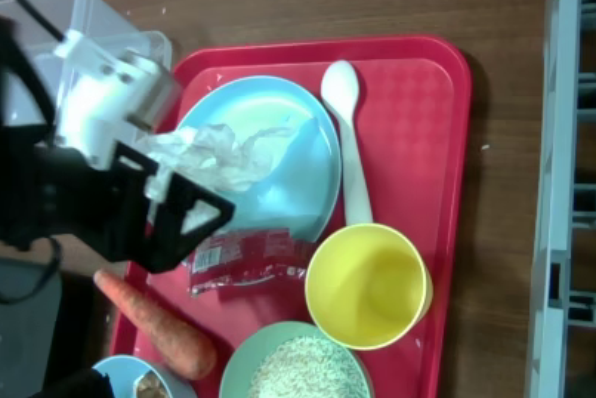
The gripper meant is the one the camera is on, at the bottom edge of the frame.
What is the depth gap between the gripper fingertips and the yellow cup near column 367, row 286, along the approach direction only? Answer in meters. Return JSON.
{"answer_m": 0.238}
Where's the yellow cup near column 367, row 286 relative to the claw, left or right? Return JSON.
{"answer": "right"}
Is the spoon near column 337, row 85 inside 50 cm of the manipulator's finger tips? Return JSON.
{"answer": true}
